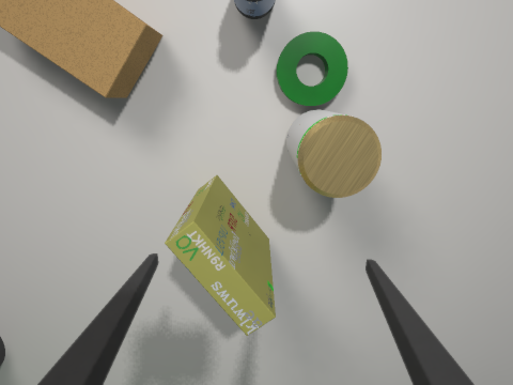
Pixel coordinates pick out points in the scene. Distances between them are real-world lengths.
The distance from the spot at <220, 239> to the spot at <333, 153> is 11.1cm.
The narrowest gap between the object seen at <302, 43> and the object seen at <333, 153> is 0.5cm.
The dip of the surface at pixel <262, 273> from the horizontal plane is 90°.
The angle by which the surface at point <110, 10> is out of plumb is 90°.
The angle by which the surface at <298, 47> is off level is 0°.
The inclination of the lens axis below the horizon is 75°.
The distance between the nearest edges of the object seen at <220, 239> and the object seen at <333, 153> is 7.8cm.
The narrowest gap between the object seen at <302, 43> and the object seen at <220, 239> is 11.5cm.
